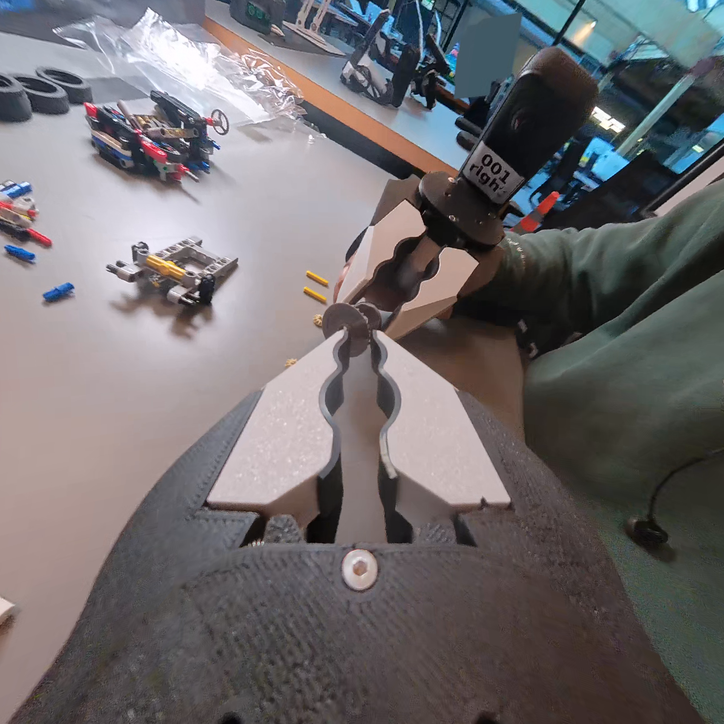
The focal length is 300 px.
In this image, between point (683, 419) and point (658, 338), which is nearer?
point (683, 419)

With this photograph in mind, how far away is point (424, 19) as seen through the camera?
9.112 feet

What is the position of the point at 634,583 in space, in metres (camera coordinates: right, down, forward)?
(0.159, 0.129, 0.177)

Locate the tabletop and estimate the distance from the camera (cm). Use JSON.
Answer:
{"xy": [254, 219], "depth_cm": 33.0}

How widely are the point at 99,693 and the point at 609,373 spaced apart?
0.323m

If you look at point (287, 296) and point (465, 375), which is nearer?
point (287, 296)

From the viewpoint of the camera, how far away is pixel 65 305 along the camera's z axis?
188 millimetres

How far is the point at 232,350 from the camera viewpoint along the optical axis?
0.218 meters

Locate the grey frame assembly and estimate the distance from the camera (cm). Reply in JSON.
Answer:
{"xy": [176, 270], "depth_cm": 21.1}

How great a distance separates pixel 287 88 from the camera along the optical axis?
0.501m

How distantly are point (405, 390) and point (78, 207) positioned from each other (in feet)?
1.007

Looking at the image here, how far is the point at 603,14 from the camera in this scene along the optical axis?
4115mm

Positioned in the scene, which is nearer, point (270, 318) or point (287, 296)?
point (270, 318)

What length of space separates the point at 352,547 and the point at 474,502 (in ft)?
0.093

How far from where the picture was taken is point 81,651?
4.4cm

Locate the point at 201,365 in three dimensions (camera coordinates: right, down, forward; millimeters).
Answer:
(-106, 2, 201)

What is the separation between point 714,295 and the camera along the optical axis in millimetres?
225

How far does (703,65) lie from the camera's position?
3.978m

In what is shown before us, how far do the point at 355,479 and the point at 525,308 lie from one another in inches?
12.65
